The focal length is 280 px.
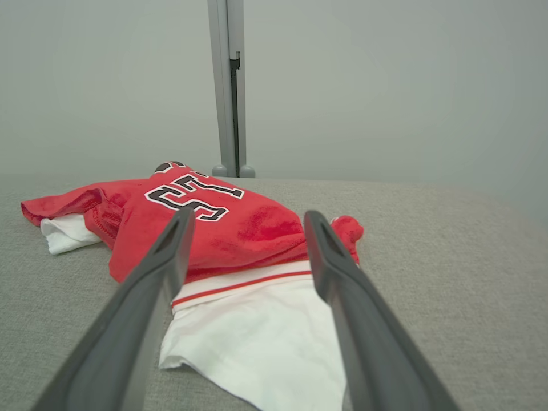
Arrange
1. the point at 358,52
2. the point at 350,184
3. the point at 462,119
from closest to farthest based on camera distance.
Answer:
the point at 350,184 → the point at 358,52 → the point at 462,119

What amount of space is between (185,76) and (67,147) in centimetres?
38.4

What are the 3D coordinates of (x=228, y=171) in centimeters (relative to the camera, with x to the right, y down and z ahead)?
(-11.6, -8.8, 71.2)

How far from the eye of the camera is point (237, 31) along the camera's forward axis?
1.783 ft

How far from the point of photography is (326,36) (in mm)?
545

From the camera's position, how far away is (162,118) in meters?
0.639

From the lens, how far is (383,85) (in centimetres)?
59.2

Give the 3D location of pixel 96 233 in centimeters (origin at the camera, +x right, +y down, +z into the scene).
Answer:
(-16.5, 2.6, 24.7)

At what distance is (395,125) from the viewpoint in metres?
0.637

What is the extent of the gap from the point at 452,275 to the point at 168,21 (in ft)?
2.068

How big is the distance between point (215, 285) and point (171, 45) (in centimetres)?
54.3

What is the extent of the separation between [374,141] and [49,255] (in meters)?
0.637

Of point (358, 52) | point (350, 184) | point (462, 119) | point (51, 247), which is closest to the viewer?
point (51, 247)

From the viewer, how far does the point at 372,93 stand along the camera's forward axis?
60.1 centimetres

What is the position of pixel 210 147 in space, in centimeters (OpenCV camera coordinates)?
(-15.5, -14.3, 67.7)

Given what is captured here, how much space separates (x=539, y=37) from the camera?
0.534m

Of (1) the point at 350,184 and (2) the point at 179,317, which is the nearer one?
(2) the point at 179,317

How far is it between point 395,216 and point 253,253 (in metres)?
0.198

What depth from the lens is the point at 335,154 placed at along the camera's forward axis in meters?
0.679

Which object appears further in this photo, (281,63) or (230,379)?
(281,63)

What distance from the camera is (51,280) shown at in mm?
226

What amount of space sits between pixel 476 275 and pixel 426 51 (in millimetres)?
483

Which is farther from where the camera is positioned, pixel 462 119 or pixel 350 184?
pixel 462 119
